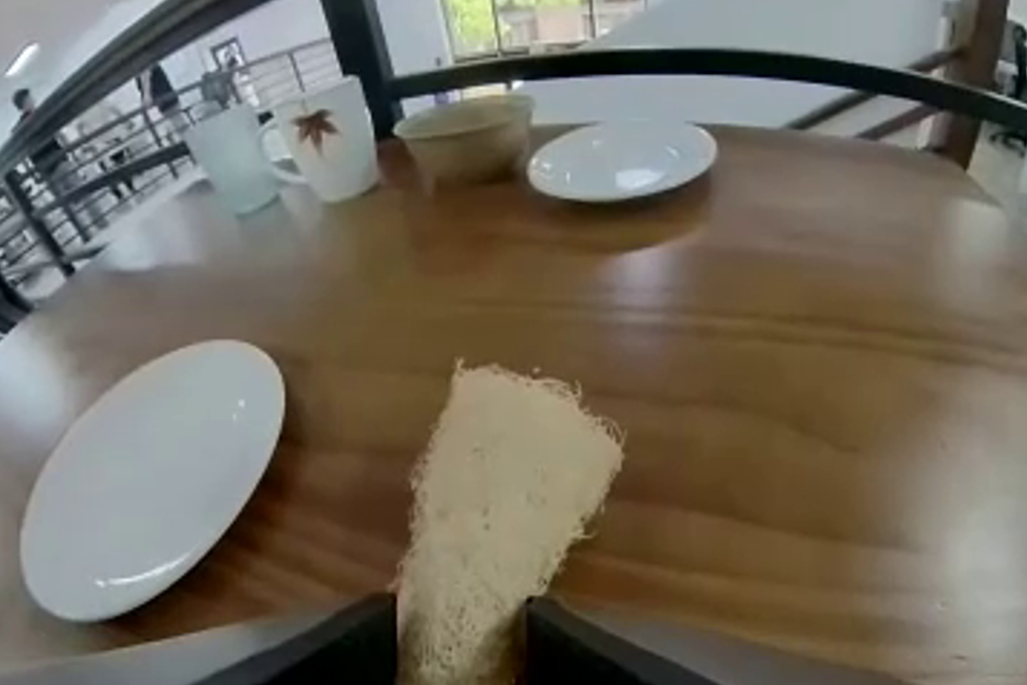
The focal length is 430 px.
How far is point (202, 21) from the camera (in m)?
0.451
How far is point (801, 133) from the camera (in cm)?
31.0
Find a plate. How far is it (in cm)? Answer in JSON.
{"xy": [628, 156], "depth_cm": 29.4}
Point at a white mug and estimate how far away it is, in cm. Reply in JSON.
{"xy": [326, 130], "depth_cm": 30.6}
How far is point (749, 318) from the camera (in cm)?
17.0
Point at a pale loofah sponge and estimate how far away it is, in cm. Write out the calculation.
Pixel: (519, 464)
Edge pixels: (412, 523), (548, 585)
Apparent span = √((548 − 412)² + (585 − 523)²) = 149 px
Actual span ≈ 3.7 cm
Distance = focal length × actual span ÷ apparent span = 430 × 3.7 ÷ 149 = 10.7 cm
